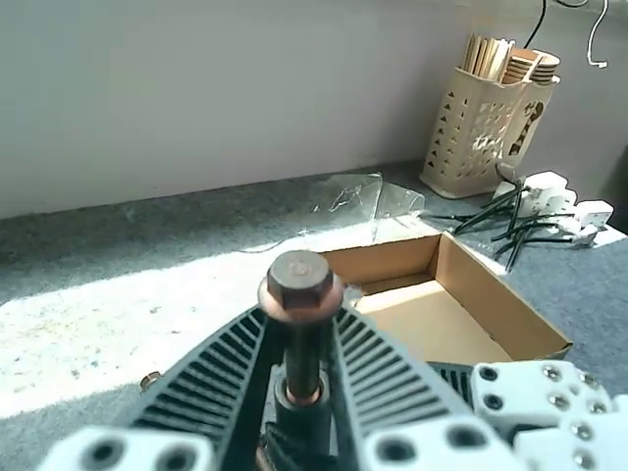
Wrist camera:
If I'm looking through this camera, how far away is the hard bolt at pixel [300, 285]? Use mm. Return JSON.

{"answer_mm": 101}

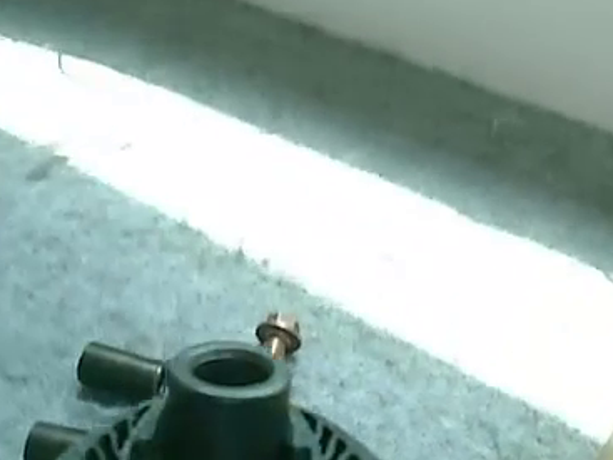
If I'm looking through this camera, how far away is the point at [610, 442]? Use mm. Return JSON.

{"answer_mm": 300}

